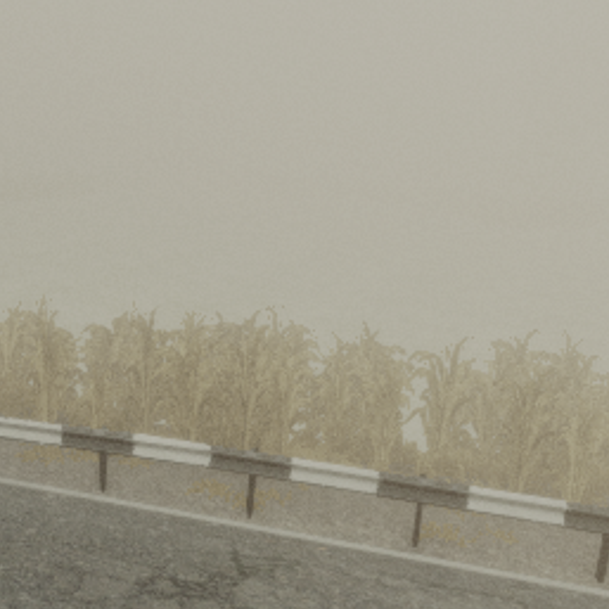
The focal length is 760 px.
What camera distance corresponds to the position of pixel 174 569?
308 inches

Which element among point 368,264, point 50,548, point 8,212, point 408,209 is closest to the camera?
point 50,548

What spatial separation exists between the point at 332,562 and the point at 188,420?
3.05m

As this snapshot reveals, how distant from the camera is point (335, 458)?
1132cm

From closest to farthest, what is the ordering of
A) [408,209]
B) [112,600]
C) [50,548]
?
[112,600]
[50,548]
[408,209]

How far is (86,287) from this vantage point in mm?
27017

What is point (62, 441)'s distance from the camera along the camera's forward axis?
31.0 ft

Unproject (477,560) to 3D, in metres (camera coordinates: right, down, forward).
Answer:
(1.93, 3.00, 9.25)

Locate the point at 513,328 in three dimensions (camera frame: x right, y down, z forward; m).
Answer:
(6.36, 0.81, 25.73)

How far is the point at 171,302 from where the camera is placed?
25.7 meters

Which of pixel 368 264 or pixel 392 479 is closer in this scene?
pixel 392 479

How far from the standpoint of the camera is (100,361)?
530 inches

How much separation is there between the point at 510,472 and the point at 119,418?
585 cm

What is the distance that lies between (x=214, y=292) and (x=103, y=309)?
17.6ft

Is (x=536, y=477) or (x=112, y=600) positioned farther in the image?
(x=536, y=477)

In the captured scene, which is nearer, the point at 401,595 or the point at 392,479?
the point at 401,595

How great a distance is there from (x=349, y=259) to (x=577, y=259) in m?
12.6

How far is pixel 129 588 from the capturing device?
733cm

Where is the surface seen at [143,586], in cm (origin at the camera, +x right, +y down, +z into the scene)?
(-165, 286, 741)

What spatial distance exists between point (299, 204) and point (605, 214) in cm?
2402

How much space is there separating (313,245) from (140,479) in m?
33.4
